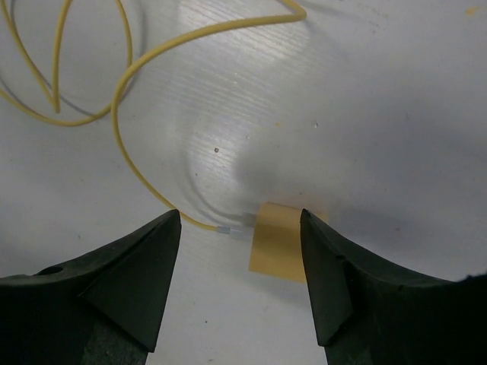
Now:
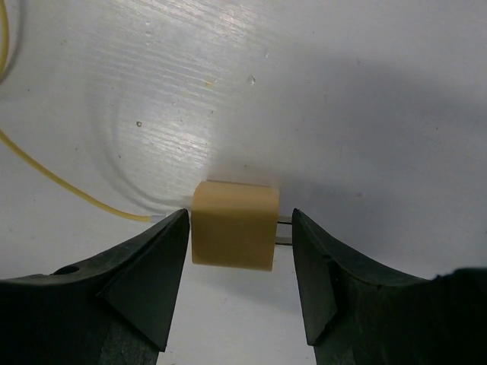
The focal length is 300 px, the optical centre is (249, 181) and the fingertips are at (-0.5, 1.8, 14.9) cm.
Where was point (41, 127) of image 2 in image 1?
[138, 144]
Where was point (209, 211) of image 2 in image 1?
[265, 227]
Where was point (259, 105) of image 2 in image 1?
[318, 145]
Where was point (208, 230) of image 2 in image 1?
[262, 243]
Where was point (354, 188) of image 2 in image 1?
[398, 218]
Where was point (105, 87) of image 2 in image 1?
[194, 119]
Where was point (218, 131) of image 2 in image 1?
[282, 163]
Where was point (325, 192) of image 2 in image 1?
[370, 221]
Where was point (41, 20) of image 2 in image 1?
[154, 65]
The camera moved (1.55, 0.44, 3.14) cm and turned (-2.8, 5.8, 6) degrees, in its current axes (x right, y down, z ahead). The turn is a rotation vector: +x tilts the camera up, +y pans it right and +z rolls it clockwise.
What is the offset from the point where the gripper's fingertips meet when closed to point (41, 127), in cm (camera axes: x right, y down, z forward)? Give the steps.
In image 1: (138, 144)
Lens distortion: small
Without the rotation = (138, 144) rotated by (2.8, -5.8, -6) degrees = (97, 141)
Parallax in x = 97 - 41 = 56 px
Pixels from centre = 97 - 249 = -152 px
Depth = (focal length × move right - pixels from centre × move ahead) / parallax = (300 × 1.55 - (-152) × 3.14) / 56 = (465 - (-477.28)) / 56 = 942.28 / 56 = 16.8 cm
Right of the camera ≈ -11.8 cm
Down from the camera ≈ -3.0 cm
Offset = (right, down, depth) - fingertips = (-11.8, -3.0, 16.8) - (-0.5, 1.8, 14.9) = (-11.3, -4.8, 1.9) cm
If I closed now, would that point be between the fingertips? no
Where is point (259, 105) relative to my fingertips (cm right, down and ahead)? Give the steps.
In image 1: (318, 145)
Lens distortion: small
Without the rotation = (318, 145) rotated by (2.8, -5.8, -6) degrees = (282, 125)
Parallax in x = 282 - 259 = 23 px
Pixels from centre = 282 - 249 = 33 px
Depth = (focal length × move right - pixels from centre × move ahead) / parallax = (300 × 1.55 - 33 × 3.14) / 23 = (465 - 103.62) / 23 = 361.38 / 23 = 15.7 cm
Right of the camera = (x - centre x) × depth / focal length = (259 - 249) × 15.7 / 300 = 0.5 cm
Down from the camera = (y - centre y) × depth / focal length = (105 - 181) × 15.7 / 300 = -4.0 cm
Offset = (right, down, depth) - fingertips = (0.5, -4.0, 15.7) - (-0.5, 1.8, 14.9) = (1.0, -5.8, 0.8) cm
If I closed now, would that point be between the fingertips? no
